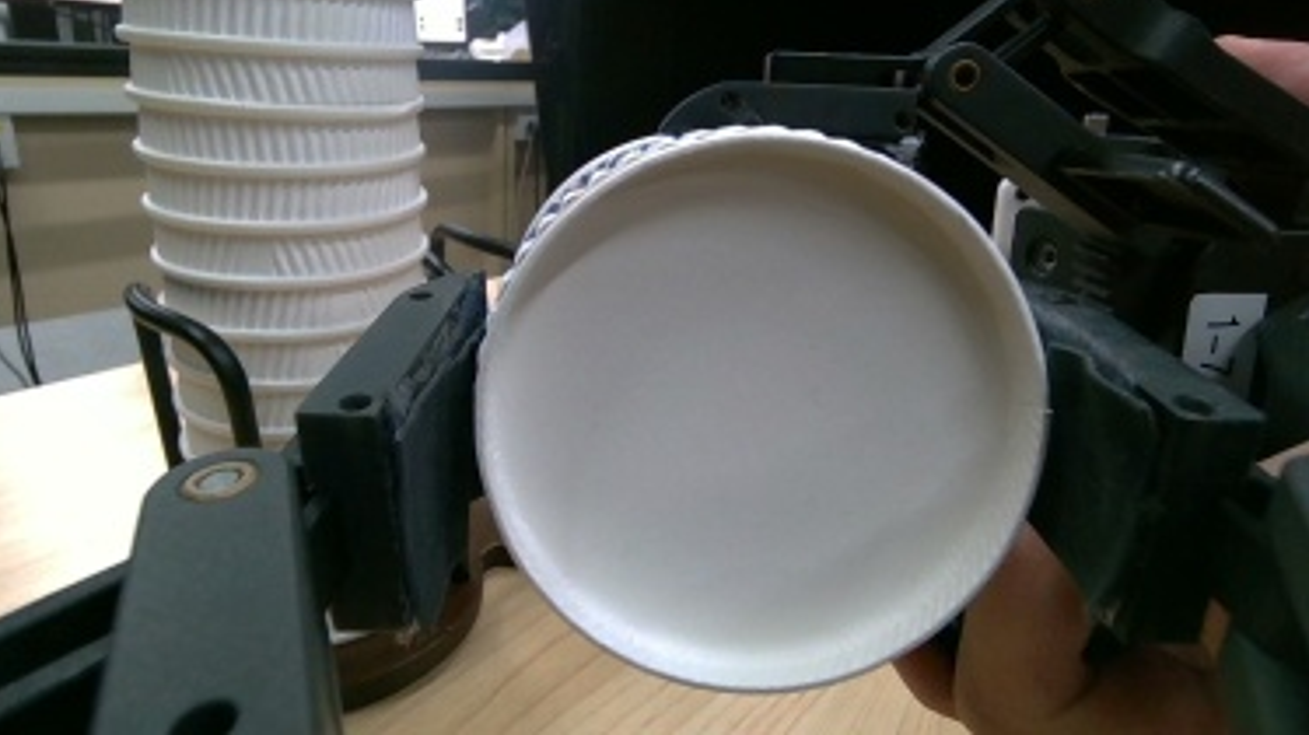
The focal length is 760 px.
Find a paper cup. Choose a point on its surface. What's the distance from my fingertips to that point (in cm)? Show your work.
Where the fingertips would meet: pixel (722, 329), depth: about 11.2 cm
Paper cup: pixel (761, 411), depth: about 8.6 cm
Forward = object depth - fingertip depth = 8.6 - 11.2 = -2.6 cm
Right of the fingertips: about 0.2 cm
Down from the fingertips: about 0.9 cm
Total distance = sqrt(forward^2 + right^2 + down^2) = sqrt((-2.6)^2 + 0.2^2 + 0.9^2) = 2.8 cm
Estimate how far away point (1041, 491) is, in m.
0.089
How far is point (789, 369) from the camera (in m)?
0.086
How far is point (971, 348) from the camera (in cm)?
8.4
